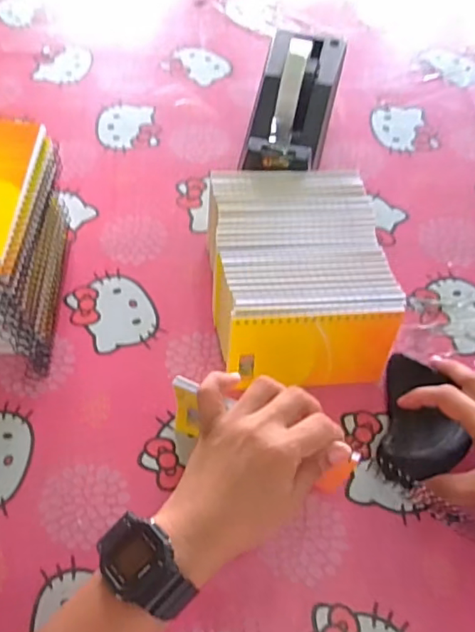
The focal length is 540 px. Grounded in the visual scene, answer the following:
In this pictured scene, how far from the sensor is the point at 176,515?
316 mm

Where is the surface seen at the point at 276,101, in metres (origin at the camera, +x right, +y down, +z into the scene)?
(0.034, -0.201, 0.520)

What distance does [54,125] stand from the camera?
0.615 metres

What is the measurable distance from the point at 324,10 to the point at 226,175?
446 mm

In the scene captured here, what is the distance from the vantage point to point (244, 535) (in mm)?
310

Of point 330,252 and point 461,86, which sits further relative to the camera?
point 461,86

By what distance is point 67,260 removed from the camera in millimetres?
510

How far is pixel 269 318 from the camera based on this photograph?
40.9 centimetres

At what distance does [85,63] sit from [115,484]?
0.541 metres

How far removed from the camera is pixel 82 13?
29.08 inches

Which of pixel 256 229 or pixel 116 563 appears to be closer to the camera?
pixel 116 563

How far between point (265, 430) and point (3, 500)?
21.5 centimetres

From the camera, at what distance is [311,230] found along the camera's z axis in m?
0.457

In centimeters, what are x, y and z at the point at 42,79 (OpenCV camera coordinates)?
(-24.6, -29.6, 65.8)

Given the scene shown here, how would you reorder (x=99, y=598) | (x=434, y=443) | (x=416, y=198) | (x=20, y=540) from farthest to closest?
(x=416, y=198) > (x=434, y=443) > (x=20, y=540) > (x=99, y=598)

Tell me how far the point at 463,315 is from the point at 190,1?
59.0 cm

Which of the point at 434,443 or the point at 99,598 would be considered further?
the point at 434,443

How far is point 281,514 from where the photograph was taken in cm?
31.7

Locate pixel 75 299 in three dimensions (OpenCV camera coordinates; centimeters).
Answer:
(-15.2, -1.5, 48.6)

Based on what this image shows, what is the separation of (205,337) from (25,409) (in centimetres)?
16.6

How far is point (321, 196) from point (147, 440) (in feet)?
0.836

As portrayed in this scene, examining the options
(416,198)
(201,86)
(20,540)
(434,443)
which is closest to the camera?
(20,540)

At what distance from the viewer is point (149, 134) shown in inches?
24.27
